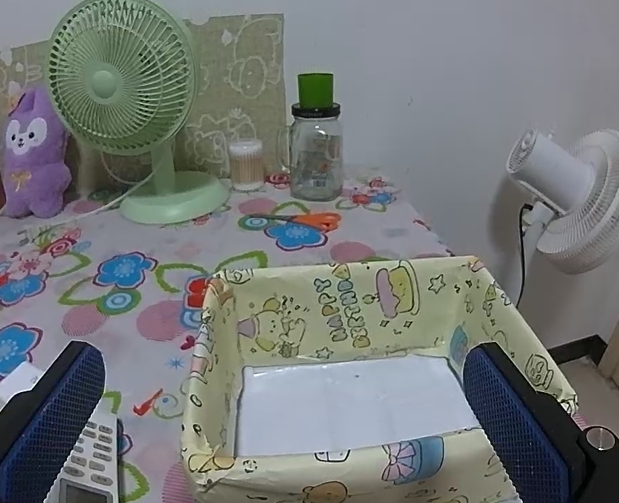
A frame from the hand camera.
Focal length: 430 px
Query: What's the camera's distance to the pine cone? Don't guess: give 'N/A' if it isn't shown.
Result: N/A
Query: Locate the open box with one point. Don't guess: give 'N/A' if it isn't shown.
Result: <356, 491>
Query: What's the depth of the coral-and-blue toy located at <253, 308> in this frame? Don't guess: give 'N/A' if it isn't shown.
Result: N/A
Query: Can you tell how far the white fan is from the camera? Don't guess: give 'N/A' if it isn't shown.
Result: 65.9cm
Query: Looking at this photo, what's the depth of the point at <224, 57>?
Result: 65.1cm
